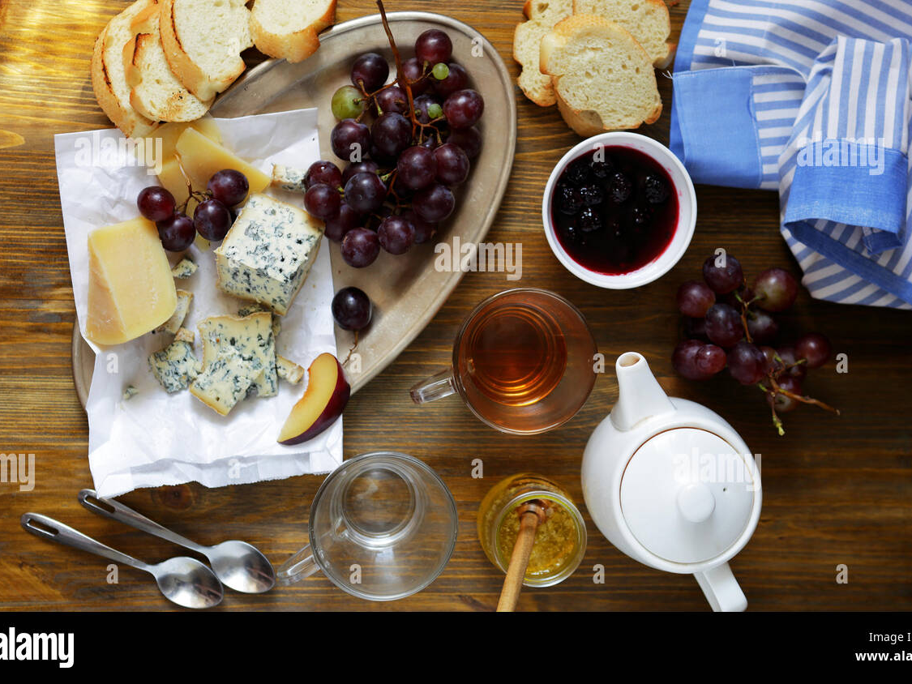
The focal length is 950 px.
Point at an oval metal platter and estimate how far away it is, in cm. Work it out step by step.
Location: (474, 201)
Opposite edges: (351, 385), (436, 14)
Size in pixels = sqrt((436 - 351)^2 + (385 - 14)^2) = 381 px
Actual size ≈ 25.2 cm
Depth = focal length * actual size / size in pixels = 950 * 25.2 / 381 = 62.8 cm
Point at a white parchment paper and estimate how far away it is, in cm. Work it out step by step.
Location: (183, 418)
Opposite edges: (117, 130), (211, 485)
Size in pixels = sqrt((211 - 117)^2 + (485 - 130)^2) = 367 px
Actual size ≈ 24.0 cm
Depth = focal length * actual size / size in pixels = 950 * 24.0 / 367 = 62.1 cm
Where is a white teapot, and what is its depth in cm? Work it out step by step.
Location: (671, 484)
Opposite edges: (616, 364), (741, 610)
Size in pixels = sqrt((741 - 616)^2 + (610 - 364)^2) = 276 px
Actual size ≈ 15.6 cm
Depth = focal length * actual size / size in pixels = 950 * 15.6 / 276 = 53.7 cm
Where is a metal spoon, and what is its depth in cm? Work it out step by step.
Location: (166, 574)
Opposite edges: (21, 516), (221, 596)
Size in pixels = sqrt((221 - 21)^2 + (596 - 516)^2) = 215 px
Actual size ≈ 14.4 cm
Depth = focal length * actual size / size in pixels = 950 * 14.4 / 215 = 63.6 cm
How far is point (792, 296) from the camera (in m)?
0.631
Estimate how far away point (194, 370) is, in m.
0.624
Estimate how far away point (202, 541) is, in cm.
64.1
